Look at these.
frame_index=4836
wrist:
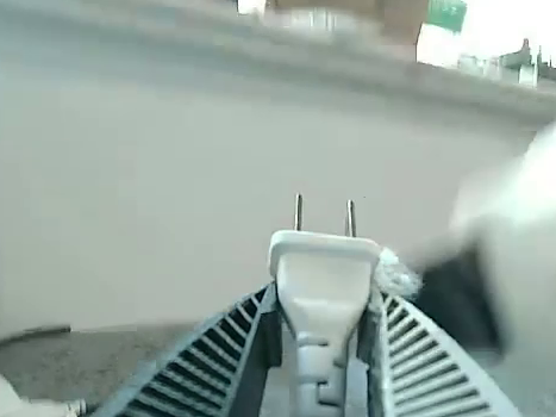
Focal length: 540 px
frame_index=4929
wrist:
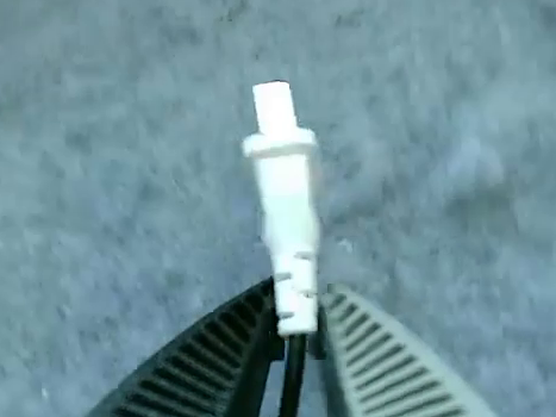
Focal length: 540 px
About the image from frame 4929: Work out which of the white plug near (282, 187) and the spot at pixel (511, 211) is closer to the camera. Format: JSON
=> {"answer": "white plug near (282, 187)"}
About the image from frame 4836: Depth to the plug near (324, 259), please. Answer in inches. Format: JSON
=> {"answer_in": 4.7}
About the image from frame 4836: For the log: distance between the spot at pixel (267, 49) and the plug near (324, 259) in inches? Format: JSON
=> {"answer_in": 14.6}
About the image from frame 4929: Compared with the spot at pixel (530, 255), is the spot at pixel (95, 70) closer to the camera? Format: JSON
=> {"answer": false}
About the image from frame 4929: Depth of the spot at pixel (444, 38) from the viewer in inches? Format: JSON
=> {"answer_in": 5.9}
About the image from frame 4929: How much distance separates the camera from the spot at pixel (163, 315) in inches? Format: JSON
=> {"answer_in": 6.4}
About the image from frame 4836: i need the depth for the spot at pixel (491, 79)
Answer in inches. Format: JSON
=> {"answer_in": 22.5}
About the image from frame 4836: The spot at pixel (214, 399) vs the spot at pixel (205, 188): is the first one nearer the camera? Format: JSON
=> {"answer": true}
